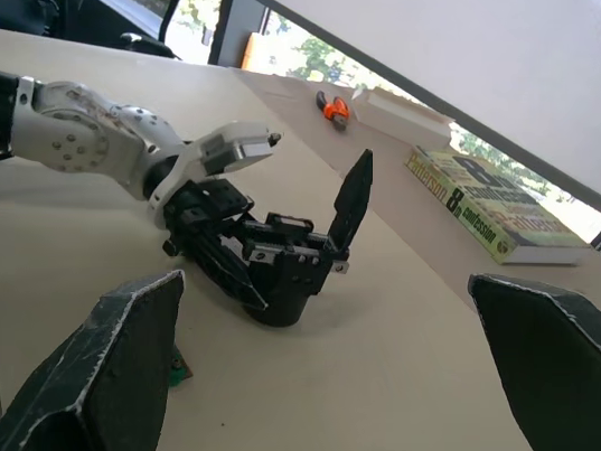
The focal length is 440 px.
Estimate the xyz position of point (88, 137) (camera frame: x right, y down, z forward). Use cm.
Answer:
(-15.1, -6.3, 31.5)

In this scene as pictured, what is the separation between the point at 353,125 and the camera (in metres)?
0.773

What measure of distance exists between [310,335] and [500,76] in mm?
864

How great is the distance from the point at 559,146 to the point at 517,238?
488mm

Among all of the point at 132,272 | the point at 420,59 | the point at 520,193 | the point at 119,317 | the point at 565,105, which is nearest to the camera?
the point at 119,317

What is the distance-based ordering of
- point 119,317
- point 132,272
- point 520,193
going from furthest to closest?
point 520,193 → point 132,272 → point 119,317

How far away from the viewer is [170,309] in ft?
0.314

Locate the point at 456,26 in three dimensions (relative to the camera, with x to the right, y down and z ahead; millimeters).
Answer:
(356, -455, 1008)

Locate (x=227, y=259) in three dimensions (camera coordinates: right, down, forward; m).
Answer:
(-0.049, 0.023, 0.299)

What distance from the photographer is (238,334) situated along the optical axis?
0.300 metres

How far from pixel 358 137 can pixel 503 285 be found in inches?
26.12

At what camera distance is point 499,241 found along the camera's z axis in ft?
1.777

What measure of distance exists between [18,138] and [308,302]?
239 millimetres

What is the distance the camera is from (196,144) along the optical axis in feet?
0.984

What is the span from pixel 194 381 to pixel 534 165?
0.900m

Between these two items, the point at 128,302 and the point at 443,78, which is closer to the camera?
the point at 128,302

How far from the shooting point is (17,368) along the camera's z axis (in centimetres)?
22.9

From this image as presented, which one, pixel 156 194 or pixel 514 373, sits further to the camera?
pixel 156 194

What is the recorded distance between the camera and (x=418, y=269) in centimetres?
45.6

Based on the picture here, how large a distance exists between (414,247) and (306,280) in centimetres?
23.4

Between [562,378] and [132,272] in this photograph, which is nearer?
[562,378]

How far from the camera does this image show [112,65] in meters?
0.611

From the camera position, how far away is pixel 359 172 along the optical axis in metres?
0.257
